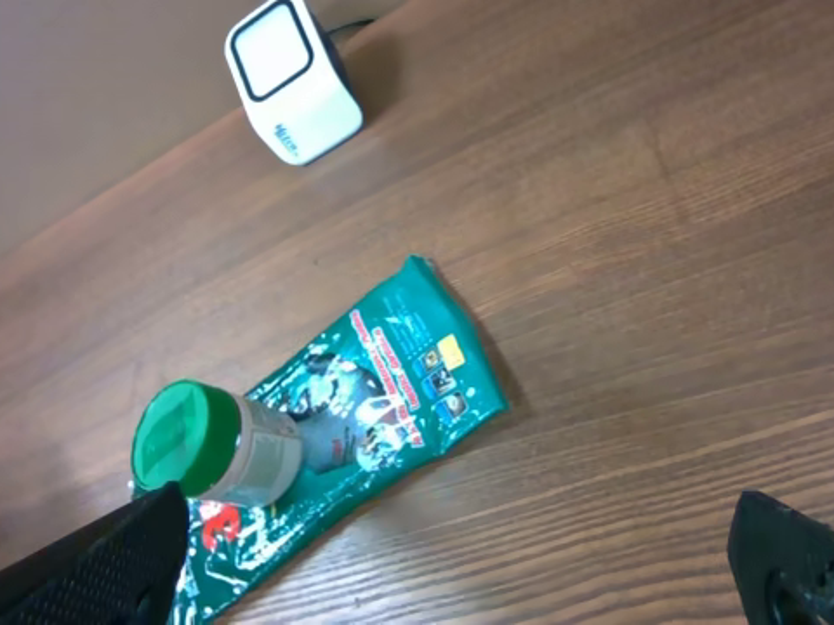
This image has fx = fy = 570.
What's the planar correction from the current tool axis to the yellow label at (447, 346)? 0.8 centimeters to the left and 9.4 centimeters down
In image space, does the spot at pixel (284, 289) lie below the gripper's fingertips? No
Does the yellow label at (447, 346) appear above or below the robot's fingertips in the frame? Above
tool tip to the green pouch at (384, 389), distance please About 27.3 centimeters
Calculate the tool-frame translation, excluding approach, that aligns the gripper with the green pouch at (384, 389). 4.9 centimeters to the left and 12.5 centimeters down
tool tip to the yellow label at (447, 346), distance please About 25.7 centimeters
